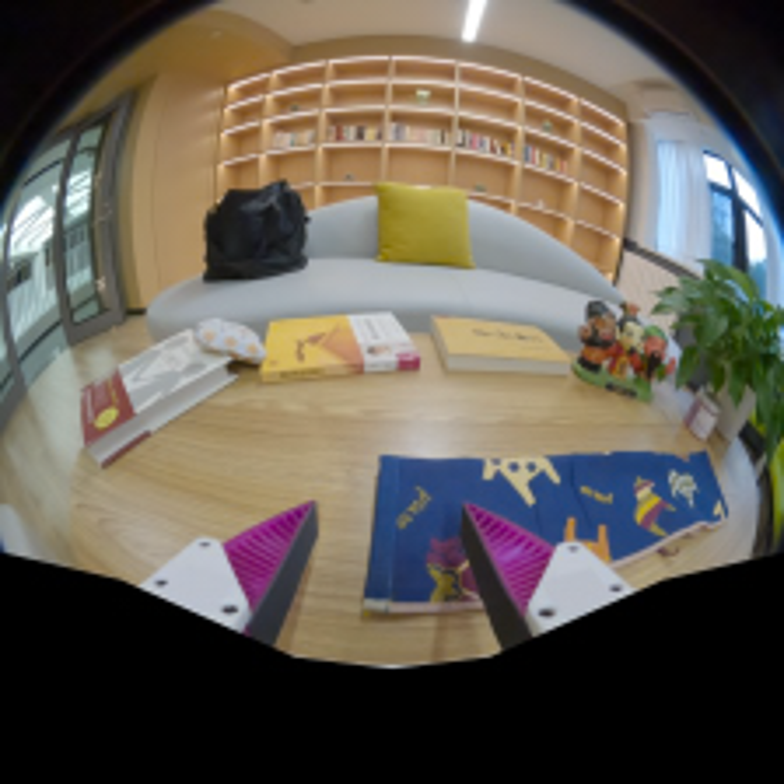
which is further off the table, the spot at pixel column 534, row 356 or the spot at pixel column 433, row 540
spot at pixel column 534, row 356

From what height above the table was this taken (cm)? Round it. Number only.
21

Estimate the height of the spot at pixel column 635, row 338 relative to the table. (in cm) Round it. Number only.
9

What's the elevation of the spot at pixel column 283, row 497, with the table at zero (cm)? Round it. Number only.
0

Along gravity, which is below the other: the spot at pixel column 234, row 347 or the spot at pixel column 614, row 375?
spot at pixel column 614, row 375

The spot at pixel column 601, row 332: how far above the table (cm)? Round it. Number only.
8

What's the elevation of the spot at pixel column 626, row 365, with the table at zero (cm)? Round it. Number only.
4

